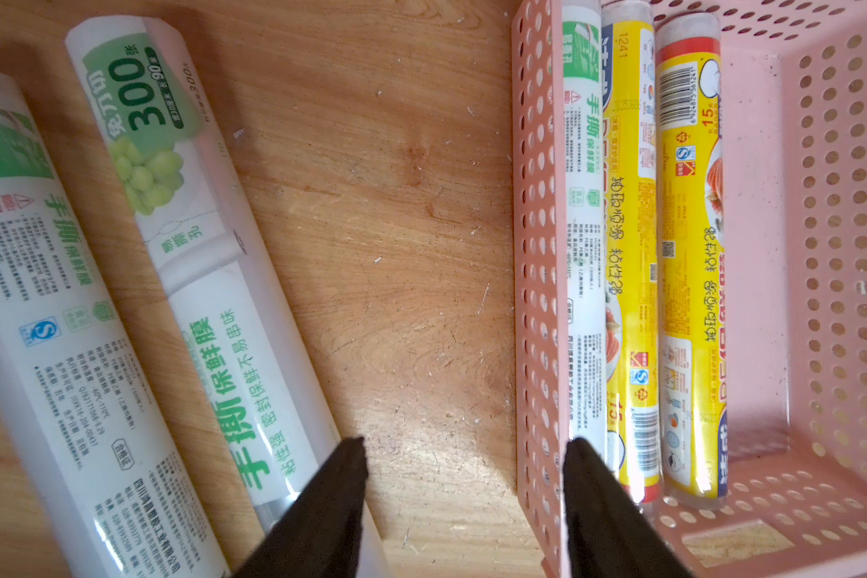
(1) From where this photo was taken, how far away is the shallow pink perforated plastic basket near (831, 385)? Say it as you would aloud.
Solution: twenty-nine centimetres
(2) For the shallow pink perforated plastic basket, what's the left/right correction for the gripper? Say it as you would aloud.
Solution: right twenty-eight centimetres
